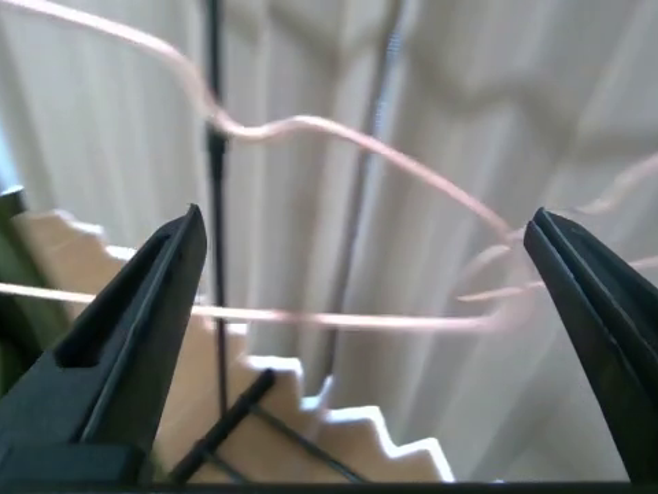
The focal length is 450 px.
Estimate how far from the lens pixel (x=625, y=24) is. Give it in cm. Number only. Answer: 49.8
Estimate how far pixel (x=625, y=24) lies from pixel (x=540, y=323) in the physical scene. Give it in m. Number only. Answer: 0.501
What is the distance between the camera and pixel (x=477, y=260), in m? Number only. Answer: 0.784
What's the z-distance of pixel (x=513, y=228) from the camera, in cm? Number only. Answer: 71.0
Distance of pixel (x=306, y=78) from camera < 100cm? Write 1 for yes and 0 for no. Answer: 1
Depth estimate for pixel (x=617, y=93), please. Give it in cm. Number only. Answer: 54.3
